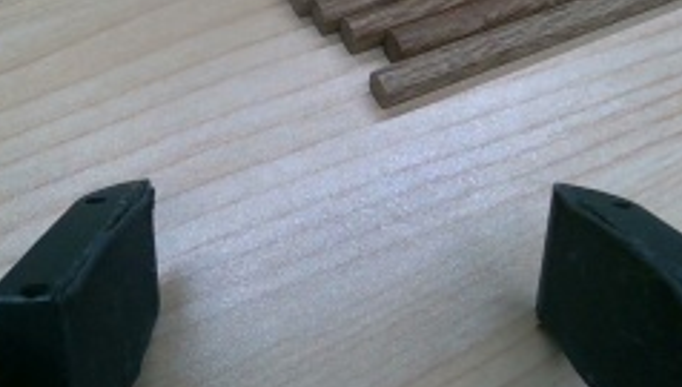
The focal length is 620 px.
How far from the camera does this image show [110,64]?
5.03 inches

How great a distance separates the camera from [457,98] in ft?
0.427

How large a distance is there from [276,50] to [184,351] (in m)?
0.067

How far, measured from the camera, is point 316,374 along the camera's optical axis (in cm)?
10.0

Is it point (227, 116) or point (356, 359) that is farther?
point (227, 116)

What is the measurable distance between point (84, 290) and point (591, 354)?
0.064 m

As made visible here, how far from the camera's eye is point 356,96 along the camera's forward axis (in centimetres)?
12.9

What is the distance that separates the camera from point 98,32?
0.132m

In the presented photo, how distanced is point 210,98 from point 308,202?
31mm

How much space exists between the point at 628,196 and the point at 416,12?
0.183ft

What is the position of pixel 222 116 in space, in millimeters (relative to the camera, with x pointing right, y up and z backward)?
(-24, 16, -123)

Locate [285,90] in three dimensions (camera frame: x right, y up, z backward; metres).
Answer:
(-0.012, 0.021, -0.128)

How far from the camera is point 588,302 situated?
0.084m

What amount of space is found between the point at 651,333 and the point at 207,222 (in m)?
0.072

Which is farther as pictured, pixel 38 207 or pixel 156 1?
pixel 156 1

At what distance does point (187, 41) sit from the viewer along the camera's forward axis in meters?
0.133

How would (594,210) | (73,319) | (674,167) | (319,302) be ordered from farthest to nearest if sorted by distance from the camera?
(674,167)
(319,302)
(594,210)
(73,319)

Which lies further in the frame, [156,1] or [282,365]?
[156,1]

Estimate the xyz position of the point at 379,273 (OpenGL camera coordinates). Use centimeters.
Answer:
(0.6, -1.4, -11.0)

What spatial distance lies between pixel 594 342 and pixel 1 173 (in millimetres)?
104

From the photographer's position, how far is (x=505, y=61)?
0.443 ft

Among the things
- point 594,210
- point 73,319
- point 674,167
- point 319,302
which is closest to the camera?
point 73,319

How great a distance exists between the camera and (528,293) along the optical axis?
11.0 centimetres
